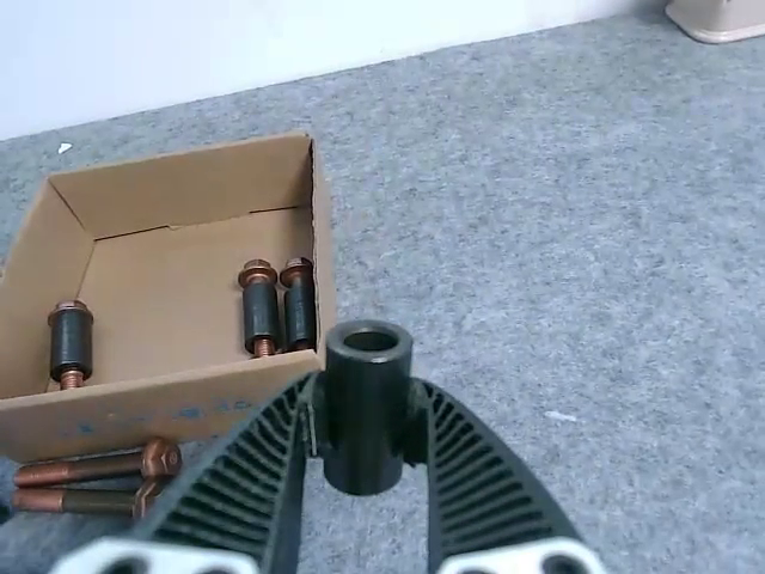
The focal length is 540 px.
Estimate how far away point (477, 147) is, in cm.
36.1
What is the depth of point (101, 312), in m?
0.30
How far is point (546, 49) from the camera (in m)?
0.43
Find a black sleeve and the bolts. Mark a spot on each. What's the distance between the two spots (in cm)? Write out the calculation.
Black sleeve: pixel (365, 360), depth ≈ 10.0 cm
Bolts: pixel (97, 468), depth ≈ 23.8 cm
Difference in the image plane ≈ 14.2 cm
Depth difference = 23.8 − 10.0 = 13.8 cm
Total distance = √(difference in the image plane² + depth difference²) = √(14.2² + 13.8²) = 19.8 cm
